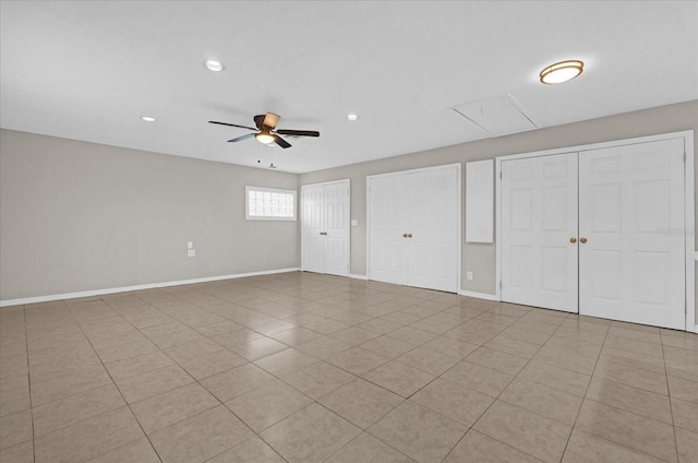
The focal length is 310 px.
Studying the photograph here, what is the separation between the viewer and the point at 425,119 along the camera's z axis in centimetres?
402

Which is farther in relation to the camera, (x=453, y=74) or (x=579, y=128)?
(x=579, y=128)

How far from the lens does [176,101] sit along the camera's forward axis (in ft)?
11.3

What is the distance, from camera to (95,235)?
5109mm

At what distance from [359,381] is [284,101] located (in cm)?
294

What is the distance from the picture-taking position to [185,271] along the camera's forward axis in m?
6.14

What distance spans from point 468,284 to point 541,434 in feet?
11.3

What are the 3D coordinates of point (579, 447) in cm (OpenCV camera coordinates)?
(122, 114, 162)

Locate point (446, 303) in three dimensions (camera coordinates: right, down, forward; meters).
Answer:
(1.47, 1.07, 4.60)

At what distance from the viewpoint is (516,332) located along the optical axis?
334 cm

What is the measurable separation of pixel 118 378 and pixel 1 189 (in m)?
4.10

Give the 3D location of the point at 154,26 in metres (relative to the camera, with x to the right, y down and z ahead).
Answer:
(-1.38, -1.45, 2.17)

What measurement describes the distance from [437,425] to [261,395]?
1.17 meters

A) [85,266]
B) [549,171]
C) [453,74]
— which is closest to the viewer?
[453,74]

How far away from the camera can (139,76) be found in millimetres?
2898

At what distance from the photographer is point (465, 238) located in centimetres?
505

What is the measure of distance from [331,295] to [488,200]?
2.94 metres

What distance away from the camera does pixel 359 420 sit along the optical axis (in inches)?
72.2

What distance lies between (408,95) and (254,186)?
192 inches

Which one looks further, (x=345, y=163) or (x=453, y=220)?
(x=345, y=163)

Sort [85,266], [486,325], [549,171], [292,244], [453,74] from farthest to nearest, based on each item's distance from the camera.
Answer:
1. [292,244]
2. [85,266]
3. [549,171]
4. [486,325]
5. [453,74]

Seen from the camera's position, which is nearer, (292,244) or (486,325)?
(486,325)

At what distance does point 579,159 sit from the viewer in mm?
3977
